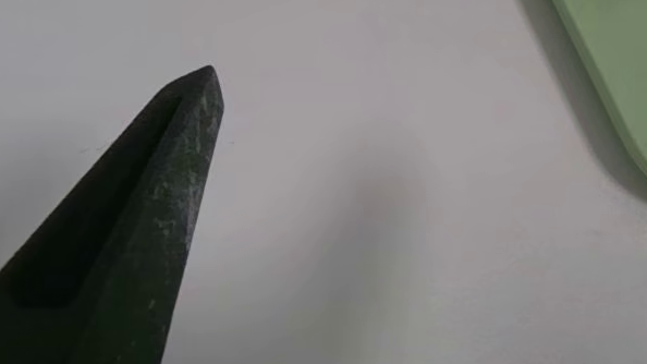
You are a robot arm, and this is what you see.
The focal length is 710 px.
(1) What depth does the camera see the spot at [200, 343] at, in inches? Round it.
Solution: 8 in
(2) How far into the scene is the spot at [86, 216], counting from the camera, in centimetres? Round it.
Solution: 9 cm
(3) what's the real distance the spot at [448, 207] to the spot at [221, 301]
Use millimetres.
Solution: 73 mm
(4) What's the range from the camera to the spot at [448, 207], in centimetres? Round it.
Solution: 22 cm
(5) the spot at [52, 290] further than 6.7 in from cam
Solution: no
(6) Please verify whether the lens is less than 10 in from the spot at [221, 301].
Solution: yes
